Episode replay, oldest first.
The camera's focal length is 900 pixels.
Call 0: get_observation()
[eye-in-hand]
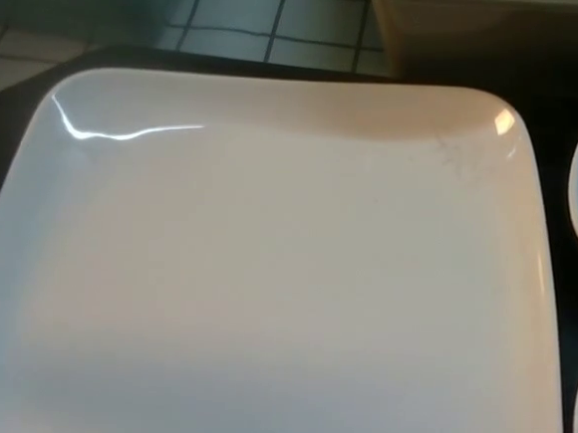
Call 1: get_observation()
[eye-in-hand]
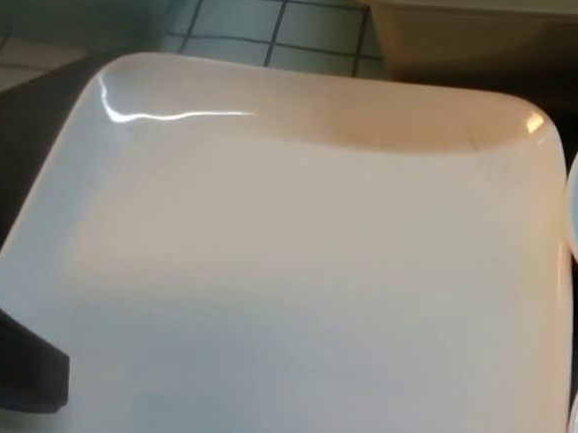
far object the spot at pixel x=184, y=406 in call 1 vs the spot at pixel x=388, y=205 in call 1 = The spot at pixel x=388, y=205 in call 1
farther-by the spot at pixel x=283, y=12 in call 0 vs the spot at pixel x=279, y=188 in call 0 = 9.0 cm
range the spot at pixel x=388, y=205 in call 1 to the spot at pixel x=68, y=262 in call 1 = 14.5 cm
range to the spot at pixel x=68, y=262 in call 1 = 41.6 cm
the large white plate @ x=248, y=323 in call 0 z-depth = 38.8 cm
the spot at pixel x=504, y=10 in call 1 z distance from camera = 38.7 cm
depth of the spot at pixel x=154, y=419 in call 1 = 36.6 cm
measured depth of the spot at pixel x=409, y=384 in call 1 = 36.7 cm
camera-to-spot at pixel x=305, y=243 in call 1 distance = 41.5 cm
